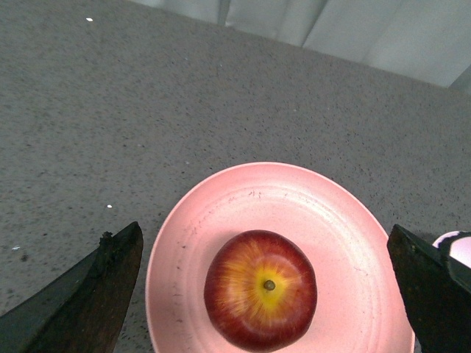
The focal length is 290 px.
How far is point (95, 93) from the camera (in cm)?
33.0
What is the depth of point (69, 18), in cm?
38.5
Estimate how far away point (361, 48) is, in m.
0.450
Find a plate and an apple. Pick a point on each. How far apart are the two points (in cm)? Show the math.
Plate: at (288, 200), depth ≈ 29.6 cm
Apple: at (260, 288), depth ≈ 18.5 cm
Gap in the image plane ≈ 6.2 cm
Depth gap = 29.6 − 18.5 = 11.1 cm
Distance = √(gap in the image plane² + depth gap²) = √(6.2² + 11.1²) = 12.7 cm
